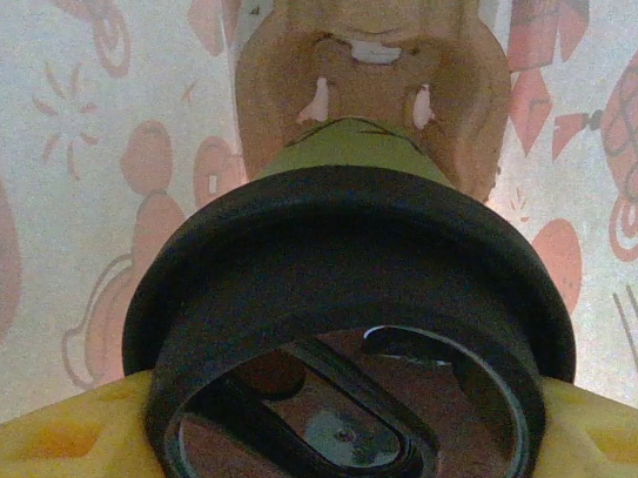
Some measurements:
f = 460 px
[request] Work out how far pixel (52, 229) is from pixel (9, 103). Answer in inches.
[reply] 1.0
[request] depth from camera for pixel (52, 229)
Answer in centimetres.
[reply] 9.3
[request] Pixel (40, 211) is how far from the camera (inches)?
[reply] 3.5
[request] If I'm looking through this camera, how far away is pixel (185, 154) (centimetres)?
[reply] 14.7
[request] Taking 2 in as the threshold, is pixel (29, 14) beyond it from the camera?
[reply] yes
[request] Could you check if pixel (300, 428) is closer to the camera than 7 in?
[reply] yes
